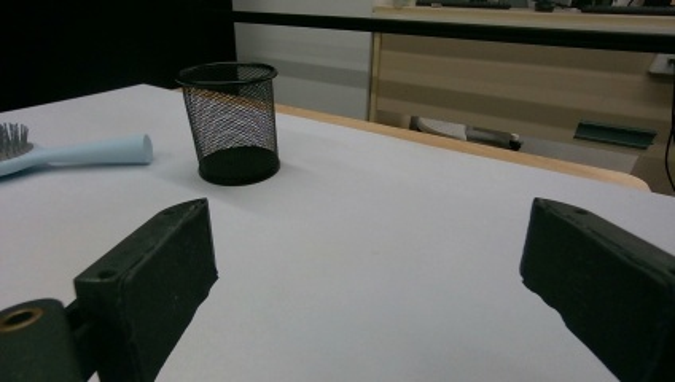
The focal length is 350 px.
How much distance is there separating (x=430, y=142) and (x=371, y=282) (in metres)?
0.317

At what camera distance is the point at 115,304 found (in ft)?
0.187

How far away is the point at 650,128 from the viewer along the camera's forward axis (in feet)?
3.616

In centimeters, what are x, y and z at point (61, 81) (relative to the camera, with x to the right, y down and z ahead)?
(-100.0, -39.4, 124.7)

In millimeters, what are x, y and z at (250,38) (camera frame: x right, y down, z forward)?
(-417, -735, 1672)

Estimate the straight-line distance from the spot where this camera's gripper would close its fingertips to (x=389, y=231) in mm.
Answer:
165

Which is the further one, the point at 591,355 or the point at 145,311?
the point at 591,355

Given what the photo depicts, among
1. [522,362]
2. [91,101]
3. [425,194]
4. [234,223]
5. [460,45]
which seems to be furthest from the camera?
[460,45]

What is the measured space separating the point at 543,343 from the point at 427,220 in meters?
0.122

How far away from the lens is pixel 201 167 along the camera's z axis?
0.335 meters

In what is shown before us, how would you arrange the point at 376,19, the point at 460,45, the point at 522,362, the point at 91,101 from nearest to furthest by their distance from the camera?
1. the point at 522,362
2. the point at 91,101
3. the point at 376,19
4. the point at 460,45

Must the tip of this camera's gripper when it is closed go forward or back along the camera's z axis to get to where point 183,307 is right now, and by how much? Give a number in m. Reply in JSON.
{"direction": "back", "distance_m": 0.035}

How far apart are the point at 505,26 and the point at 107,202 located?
1048 millimetres

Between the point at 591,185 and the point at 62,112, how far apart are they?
691mm

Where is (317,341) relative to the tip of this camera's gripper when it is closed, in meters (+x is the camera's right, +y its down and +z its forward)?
(-0.019, 0.074, 0.071)

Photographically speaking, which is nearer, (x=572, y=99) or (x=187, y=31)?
(x=572, y=99)

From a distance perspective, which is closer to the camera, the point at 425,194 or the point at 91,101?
the point at 425,194

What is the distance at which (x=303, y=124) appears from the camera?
48.6cm

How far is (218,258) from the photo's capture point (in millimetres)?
240

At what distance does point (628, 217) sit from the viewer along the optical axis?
0.292 m

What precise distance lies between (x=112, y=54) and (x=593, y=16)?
5.609 ft

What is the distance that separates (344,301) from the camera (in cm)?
20.9

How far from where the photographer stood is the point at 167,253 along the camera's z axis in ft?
0.233

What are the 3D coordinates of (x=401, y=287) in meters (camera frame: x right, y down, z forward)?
(0.041, 0.061, 0.219)

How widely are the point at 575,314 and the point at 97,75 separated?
166.9 centimetres

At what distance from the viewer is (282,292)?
21.5 cm

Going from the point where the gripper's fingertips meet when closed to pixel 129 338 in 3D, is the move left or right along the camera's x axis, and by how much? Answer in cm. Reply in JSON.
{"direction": "left", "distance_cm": 4.4}
